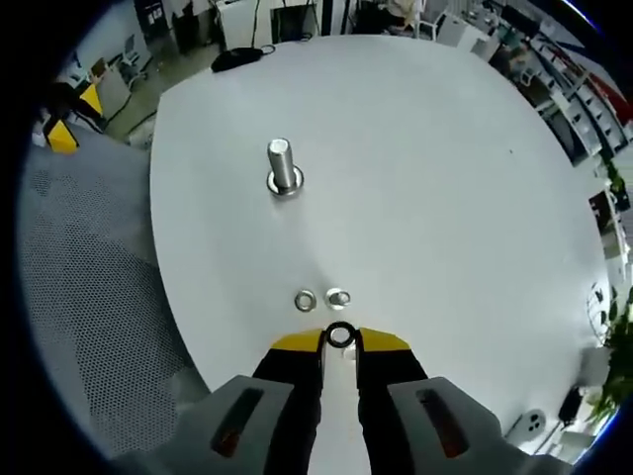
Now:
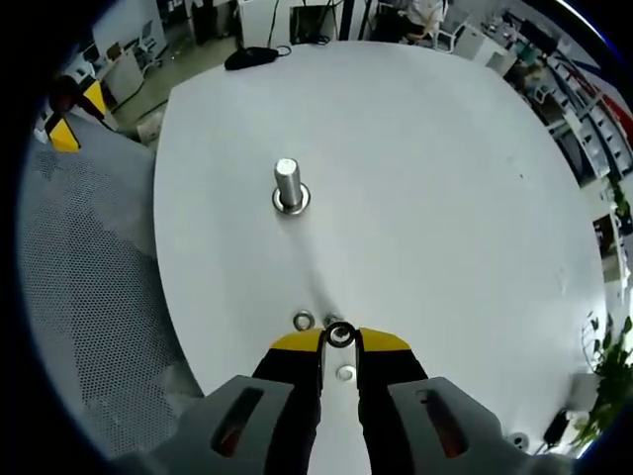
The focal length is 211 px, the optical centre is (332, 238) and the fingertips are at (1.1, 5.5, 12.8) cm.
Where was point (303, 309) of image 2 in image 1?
[303, 288]
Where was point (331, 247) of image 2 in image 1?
[327, 226]
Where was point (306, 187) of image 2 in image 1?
[299, 169]
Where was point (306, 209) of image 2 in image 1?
[300, 190]
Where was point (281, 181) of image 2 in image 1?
[274, 161]
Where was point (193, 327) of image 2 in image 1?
[195, 321]
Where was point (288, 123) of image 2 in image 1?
[277, 113]
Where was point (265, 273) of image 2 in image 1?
[263, 256]
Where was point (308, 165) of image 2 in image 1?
[300, 153]
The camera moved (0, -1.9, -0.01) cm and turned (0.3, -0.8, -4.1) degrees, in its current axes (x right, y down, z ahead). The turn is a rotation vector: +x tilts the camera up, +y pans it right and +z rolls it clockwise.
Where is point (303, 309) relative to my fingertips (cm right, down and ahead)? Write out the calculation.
Match in image 1: (303, 288)
Lens distortion: small
With the camera's turn undone = (303, 288) rotated by (-0.3, 0.8, 4.1) degrees = (302, 287)
Shift in y = 287 − 309 = -22 px
Pixels from centre = 287 − 238 = 49 px
Depth = (focal length × move down − pixels from centre × move ahead) / shift = (211 × (-1.9) − 49 × (-0.01)) / (-22) = (-400.9 − (-0.49)) / (-22) = -400.41 / (-22) = 18.2 cm
Right of the camera ≈ -2.7 cm
Down from the camera ≈ 6.4 cm
From the fingertips = (right, down, depth) − fingertips = (-2.7, 6.4, 18.2) − (1.1, 5.5, 12.8) = (-3.8, 0.9, 5.4) cm
Between the fingers? no
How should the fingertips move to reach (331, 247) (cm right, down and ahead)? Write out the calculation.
Match in image 1: (327, 226)
Lens distortion: small
With the camera's turn undone = (327, 226) rotated by (-0.3, 0.8, 4.1) degrees = (331, 227)
Shift in y = 227 − 247 = -20 px
Pixels from centre = 227 − 238 = -11 px
Depth = (focal length × move down − pixels from centre × move ahead) / shift = (211 × (-1.9) − (-11) × (-0.01)) / (-20) = (-400.9 − 0.11) / (-20) = -401.01 / (-20) = 20.1 cm
Right of the camera = (x − centre x) × depth / focal length = (331 − 332) × 20.1 / 211 = -0.1 cm
Down from the camera = (y − centre y) × depth / focal length = (247 − 238) × 20.1 / 211 = 0.9 cm
From the fingertips = (right, down, depth) − fingertips = (-0.1, 0.9, 20.1) − (1.1, 5.5, 12.8) = (-1.2, -4.6, 7.3) cm
Between the fingers? no
